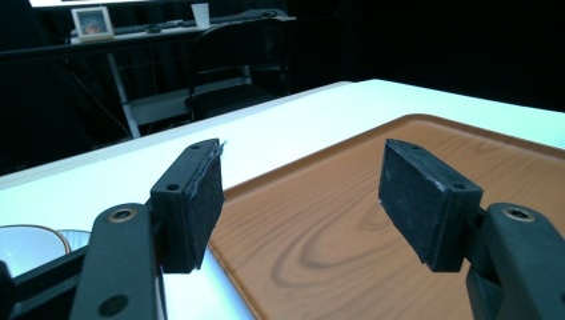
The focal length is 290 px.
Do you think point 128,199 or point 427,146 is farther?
point 427,146

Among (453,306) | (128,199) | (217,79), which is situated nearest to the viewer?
(453,306)

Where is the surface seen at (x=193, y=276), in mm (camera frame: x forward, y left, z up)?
(220, 67, -90)

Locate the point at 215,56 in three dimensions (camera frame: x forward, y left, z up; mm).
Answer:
(1086, 248, 388)

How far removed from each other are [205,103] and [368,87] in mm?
839

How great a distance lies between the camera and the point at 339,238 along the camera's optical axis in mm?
240

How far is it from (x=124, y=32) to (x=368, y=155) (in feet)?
4.07

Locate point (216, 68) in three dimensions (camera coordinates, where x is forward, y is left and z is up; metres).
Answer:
(1.146, 0.256, 0.361)

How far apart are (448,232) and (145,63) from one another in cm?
182.4

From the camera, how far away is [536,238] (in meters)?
0.06

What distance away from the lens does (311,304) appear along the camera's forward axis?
18.8 cm

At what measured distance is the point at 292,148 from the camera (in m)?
0.40

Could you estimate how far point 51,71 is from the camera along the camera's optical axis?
129.4 cm

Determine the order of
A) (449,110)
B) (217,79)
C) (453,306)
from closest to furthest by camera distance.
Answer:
1. (453,306)
2. (449,110)
3. (217,79)

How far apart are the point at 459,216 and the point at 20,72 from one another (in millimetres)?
1705

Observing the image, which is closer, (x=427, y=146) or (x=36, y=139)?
(x=427, y=146)

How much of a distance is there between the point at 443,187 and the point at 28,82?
5.596ft

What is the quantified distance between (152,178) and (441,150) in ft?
1.19

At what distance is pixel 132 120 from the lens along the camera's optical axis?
1.54 metres

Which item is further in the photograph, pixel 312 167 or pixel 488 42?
pixel 488 42

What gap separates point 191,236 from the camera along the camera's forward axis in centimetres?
7.7

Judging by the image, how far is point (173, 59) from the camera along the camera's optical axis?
1.70 m

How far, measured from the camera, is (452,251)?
3.06 inches
